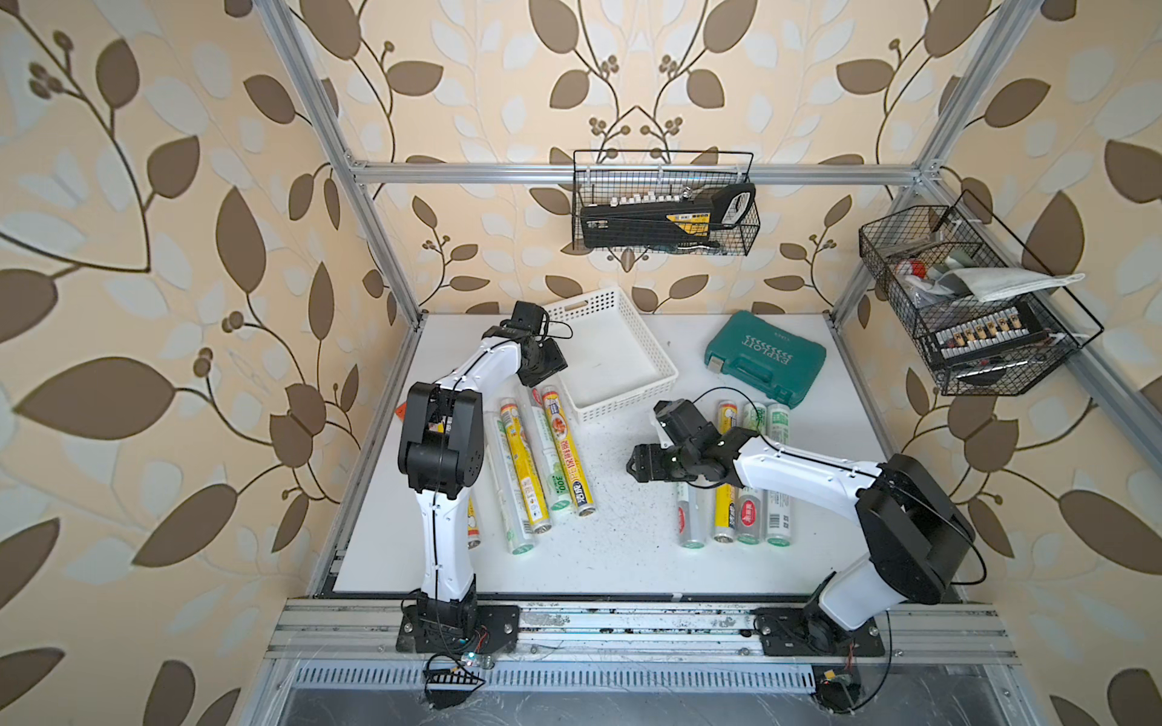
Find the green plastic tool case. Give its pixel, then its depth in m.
(767, 359), 1.073 m
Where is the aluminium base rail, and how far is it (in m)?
(302, 633), 0.759 m
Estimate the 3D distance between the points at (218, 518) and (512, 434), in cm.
48.9
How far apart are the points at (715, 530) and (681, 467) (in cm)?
18.4
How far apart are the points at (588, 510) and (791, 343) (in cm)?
64.7
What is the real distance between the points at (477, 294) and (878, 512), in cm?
102.8
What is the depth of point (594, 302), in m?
1.183
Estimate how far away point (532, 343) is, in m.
0.782
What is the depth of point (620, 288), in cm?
118.5
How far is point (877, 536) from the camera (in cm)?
45.6
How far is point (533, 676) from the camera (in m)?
0.716
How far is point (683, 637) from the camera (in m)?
0.755
